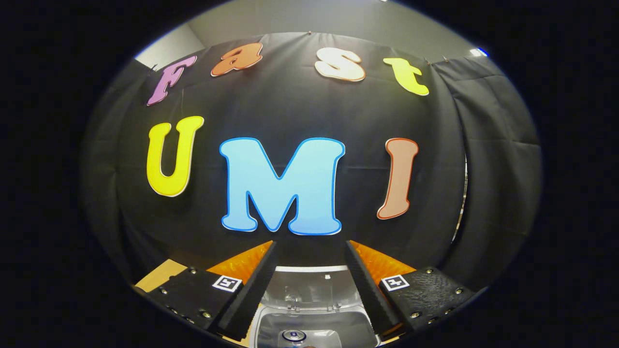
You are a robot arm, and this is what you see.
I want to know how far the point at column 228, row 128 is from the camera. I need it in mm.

365 mm.

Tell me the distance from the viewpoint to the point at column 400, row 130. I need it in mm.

409 mm.

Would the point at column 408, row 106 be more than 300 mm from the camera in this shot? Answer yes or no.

Yes.

